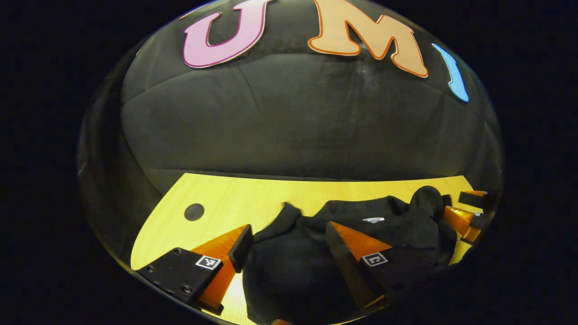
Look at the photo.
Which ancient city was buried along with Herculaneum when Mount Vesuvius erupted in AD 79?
Pompeii was buried by the eruption of Mount Vesuvius in AD 79.
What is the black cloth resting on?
The black cloth is lying on a light wooden table.
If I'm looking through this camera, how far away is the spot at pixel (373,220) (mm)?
210
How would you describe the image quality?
Fisheye view with dark corners
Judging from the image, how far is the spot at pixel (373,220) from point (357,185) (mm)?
126
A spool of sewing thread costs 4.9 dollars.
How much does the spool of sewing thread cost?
The spool of sewing thread costs 4.9 dollars.
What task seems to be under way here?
Handling or folding dark clothing
